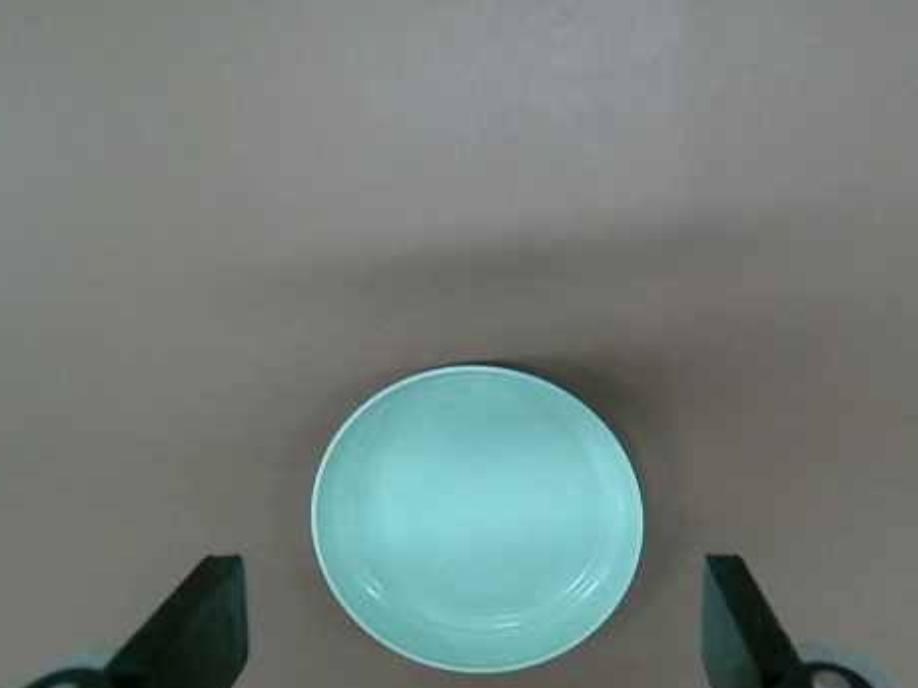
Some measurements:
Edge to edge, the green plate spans 194 mm.
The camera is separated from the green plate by 474 mm.
